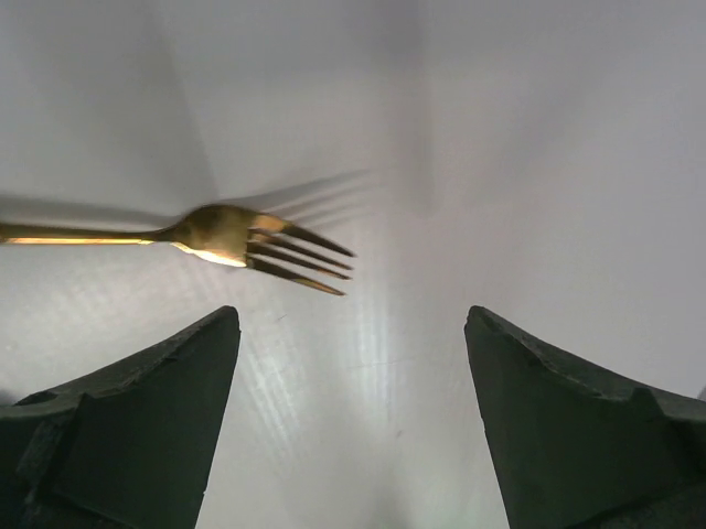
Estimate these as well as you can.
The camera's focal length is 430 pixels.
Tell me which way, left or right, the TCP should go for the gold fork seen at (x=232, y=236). Left, I think.
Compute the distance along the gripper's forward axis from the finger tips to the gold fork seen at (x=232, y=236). 2.0cm forward.
